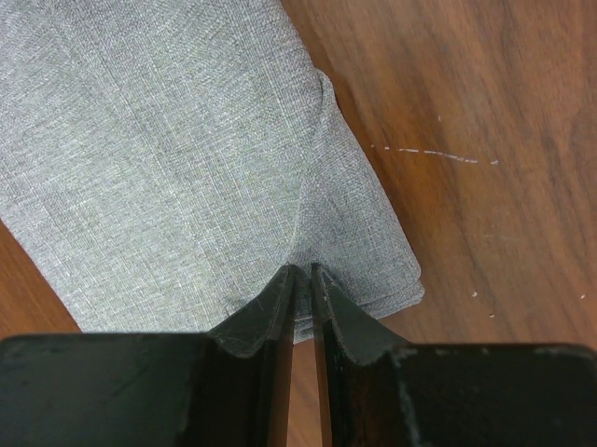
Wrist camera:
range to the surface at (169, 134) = 14.2 centimeters.
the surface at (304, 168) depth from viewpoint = 13.4 centimeters.
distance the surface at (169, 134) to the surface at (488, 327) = 14.8 centimeters.
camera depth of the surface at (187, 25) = 12.8 centimeters.
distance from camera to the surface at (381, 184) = 13.4 centimeters.
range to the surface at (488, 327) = 14.8 centimeters.
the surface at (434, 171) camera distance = 13.2 centimeters.
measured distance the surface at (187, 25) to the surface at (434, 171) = 10.2 centimeters.
